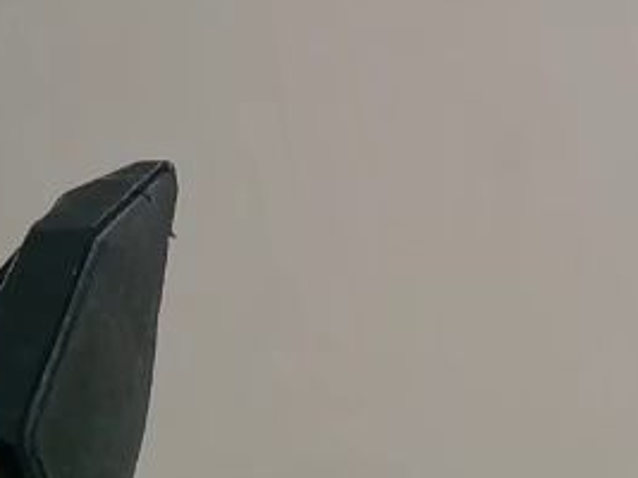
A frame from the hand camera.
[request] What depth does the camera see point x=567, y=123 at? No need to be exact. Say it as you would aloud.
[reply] thirty-three centimetres
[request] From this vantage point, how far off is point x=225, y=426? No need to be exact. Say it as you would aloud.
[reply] twenty-five centimetres
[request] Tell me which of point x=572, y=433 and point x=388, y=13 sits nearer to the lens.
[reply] point x=572, y=433
